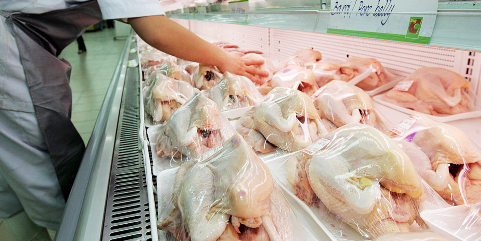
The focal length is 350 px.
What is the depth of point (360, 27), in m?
0.666
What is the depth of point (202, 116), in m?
0.752
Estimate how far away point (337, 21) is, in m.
0.716
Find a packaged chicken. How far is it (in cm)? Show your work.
Position in the image: (432, 92)
Endpoints: (386, 92), (469, 93)
Size in the image = √((469 - 386)² + (93 - 92)²) = 83 px
Physical size ≈ 22.0 cm
Distance from the camera = focal length × physical size / size in the image = 350 × 22.0 / 83 = 92.8 cm
